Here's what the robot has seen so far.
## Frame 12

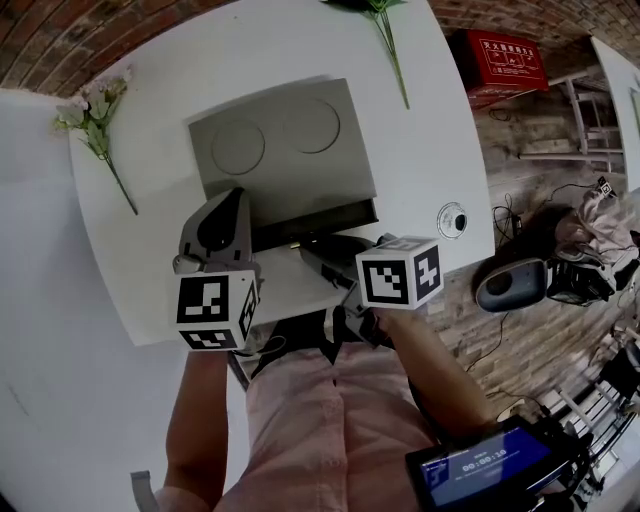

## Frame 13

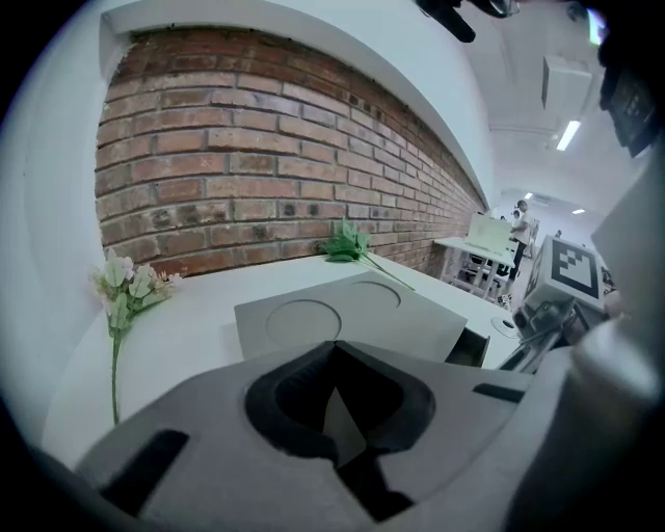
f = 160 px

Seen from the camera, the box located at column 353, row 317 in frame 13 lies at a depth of 17.1 cm.
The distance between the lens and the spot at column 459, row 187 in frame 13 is 119.9 cm.
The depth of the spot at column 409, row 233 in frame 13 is 83.3 cm.
